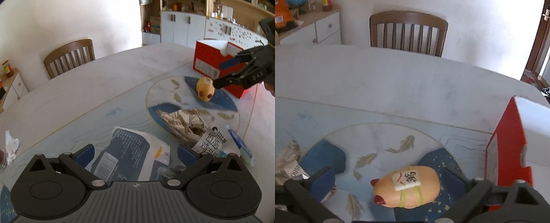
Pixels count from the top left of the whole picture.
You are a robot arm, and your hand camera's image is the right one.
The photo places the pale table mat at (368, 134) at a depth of 30 centimeters.
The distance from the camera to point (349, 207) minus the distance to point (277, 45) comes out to -38 centimeters.
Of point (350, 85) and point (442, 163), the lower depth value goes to point (442, 163).
